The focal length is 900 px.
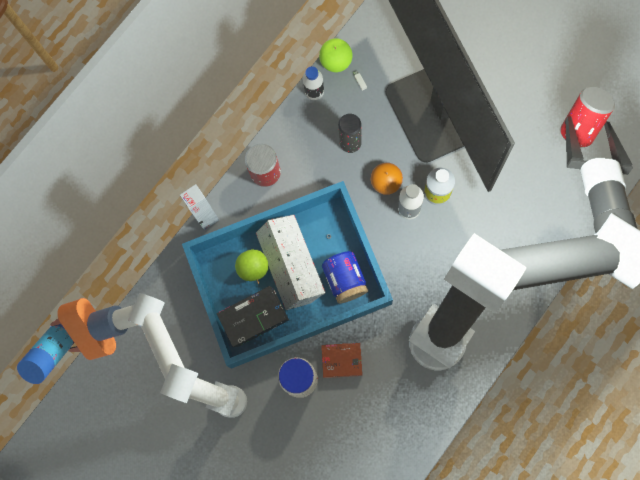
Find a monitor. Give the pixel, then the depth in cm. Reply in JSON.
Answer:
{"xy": [447, 94], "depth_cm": 196.6}

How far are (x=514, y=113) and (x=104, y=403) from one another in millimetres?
1188

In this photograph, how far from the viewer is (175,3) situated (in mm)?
2206

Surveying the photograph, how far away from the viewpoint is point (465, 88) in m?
1.81

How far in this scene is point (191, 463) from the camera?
2.03 metres

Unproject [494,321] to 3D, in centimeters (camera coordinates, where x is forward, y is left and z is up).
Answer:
(206.9, -40.1, -18.7)

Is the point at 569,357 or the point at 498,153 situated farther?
the point at 569,357

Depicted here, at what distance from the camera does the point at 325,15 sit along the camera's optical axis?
9.616 feet

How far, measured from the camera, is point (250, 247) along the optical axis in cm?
213.3

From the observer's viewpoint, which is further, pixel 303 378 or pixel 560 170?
pixel 560 170

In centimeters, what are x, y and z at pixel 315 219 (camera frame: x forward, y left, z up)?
(214.1, 1.1, 4.9)

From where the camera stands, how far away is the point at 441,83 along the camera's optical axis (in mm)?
1974

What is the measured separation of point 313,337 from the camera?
2081mm

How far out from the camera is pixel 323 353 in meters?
2.04

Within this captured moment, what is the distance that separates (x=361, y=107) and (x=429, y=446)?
32.32 inches

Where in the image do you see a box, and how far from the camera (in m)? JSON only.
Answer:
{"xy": [252, 316], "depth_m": 1.974}

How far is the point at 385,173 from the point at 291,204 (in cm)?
23.0

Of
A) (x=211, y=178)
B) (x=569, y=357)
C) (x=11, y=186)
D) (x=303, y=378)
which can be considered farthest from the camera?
(x=211, y=178)

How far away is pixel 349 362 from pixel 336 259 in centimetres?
23.5
